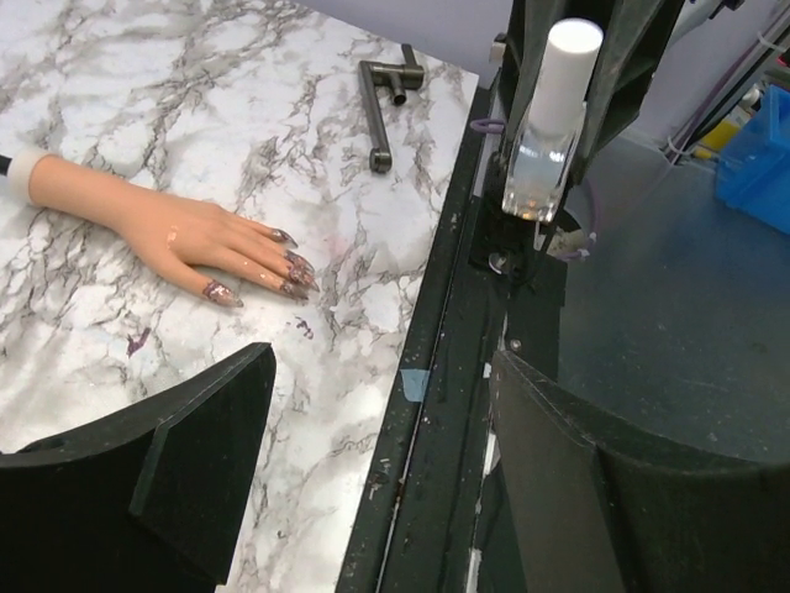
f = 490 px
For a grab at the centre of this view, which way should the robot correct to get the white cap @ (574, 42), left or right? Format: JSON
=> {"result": "right"}
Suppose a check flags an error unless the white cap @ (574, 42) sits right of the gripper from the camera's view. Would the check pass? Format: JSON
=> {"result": "yes"}
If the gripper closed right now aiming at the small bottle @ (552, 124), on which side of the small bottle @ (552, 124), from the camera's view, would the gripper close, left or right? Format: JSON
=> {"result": "left"}
